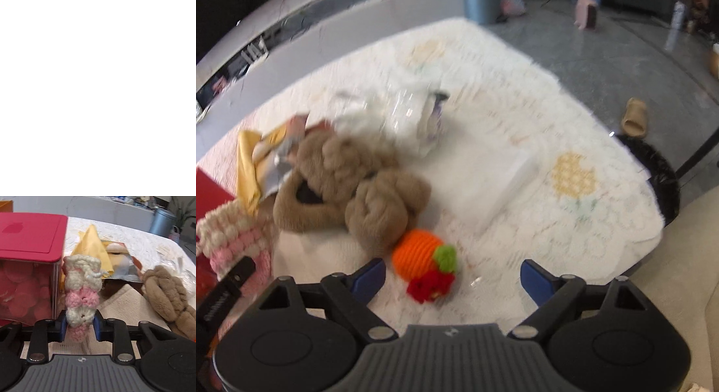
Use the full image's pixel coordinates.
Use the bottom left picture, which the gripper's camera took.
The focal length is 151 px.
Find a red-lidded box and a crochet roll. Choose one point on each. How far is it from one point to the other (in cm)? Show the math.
Red-lidded box: at (10, 240), depth ≈ 13.1 cm
Crochet roll: at (82, 288), depth ≈ 13.0 cm
Difference in the image plane ≈ 8.3 cm
Depth difference = 13.1 − 13.0 = 0.1 cm
Straight-line distance = √(difference in the image plane² + depth difference²) = √(8.3² + 0.1²) = 8.3 cm
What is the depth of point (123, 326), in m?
0.094
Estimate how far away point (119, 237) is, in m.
0.449
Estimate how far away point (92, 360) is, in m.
0.060
